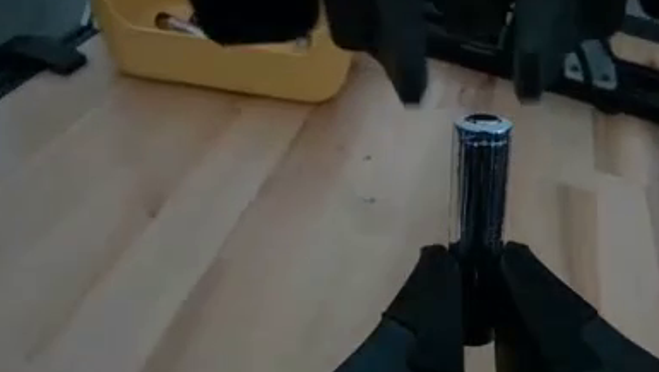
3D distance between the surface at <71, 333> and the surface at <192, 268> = 6.6 cm
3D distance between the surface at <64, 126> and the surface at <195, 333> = 19.5 cm
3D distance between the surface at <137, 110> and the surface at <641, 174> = 39.6 cm
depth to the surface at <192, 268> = 32.9 cm
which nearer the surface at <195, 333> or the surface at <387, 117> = The surface at <195, 333>
